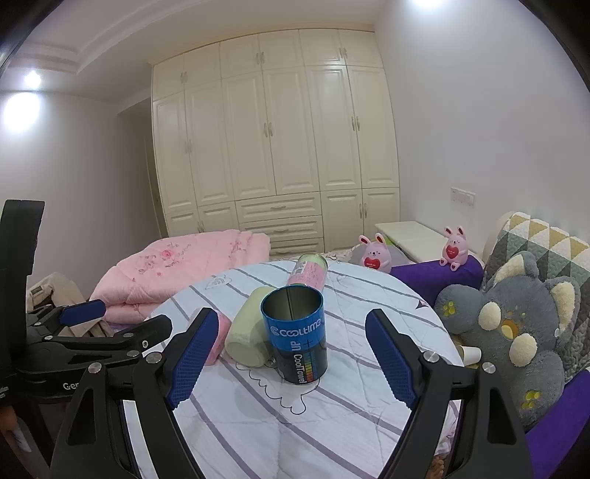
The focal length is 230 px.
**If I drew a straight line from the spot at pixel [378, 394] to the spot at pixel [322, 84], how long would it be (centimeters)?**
approx. 228 cm

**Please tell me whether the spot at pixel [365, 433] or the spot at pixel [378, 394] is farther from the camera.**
the spot at pixel [378, 394]

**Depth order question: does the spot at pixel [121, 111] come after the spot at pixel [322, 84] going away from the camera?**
yes

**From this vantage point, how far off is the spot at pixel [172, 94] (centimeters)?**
approx. 167 cm

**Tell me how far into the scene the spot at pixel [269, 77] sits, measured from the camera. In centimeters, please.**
approx. 166 cm

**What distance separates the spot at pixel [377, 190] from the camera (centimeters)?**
approx. 202 cm

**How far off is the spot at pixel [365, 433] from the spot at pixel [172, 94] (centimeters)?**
approx. 267 cm

